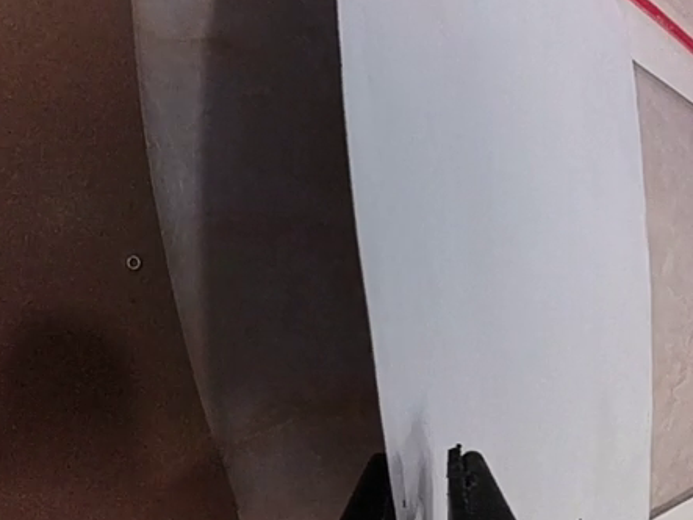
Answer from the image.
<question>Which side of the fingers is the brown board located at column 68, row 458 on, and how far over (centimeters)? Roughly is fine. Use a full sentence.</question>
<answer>The side offset from the fingertips to the brown board located at column 68, row 458 works out to 10 centimeters left.</answer>
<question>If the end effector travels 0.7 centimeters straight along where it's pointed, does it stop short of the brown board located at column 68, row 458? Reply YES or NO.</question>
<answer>YES</answer>
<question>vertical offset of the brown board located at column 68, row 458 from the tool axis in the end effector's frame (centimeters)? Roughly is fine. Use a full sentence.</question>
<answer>Aligning the fingers with the brown board located at column 68, row 458, as seen in the wrist camera, takes a vertical move of 3 centimeters down.</answer>
